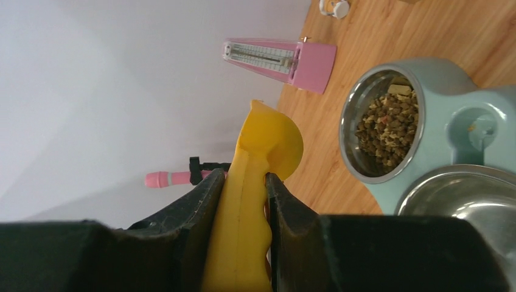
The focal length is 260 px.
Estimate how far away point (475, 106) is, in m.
0.192
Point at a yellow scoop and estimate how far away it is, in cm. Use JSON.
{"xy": [269, 143], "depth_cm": 17.1}
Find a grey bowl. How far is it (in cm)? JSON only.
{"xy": [387, 74], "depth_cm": 29.0}
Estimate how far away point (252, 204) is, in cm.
10.8
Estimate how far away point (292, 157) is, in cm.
18.3
